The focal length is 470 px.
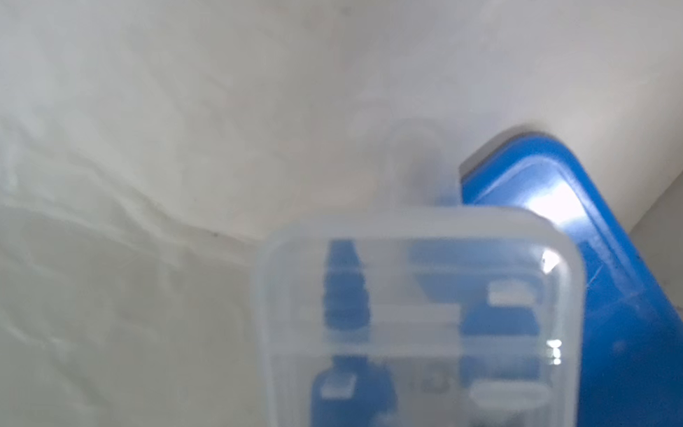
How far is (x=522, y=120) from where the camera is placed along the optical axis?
0.10 meters

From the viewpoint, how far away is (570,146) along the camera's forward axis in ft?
0.36

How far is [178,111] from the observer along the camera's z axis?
7.7 centimetres

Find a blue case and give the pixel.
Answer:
(648, 358)

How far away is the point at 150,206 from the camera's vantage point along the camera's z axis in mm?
93

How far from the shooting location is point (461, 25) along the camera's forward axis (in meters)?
0.08

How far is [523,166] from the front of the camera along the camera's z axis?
10.4 centimetres

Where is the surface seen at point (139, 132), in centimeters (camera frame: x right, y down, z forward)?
(-2.9, -1.1, 7.8)

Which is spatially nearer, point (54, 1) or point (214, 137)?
point (54, 1)

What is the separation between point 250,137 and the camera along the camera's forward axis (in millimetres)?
87

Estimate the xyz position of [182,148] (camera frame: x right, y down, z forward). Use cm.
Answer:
(-2.5, -0.9, 8.4)

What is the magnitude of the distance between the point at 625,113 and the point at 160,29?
101 millimetres

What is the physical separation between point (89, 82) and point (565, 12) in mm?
73

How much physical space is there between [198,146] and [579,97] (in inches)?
3.08

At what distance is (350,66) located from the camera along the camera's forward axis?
3.09 inches
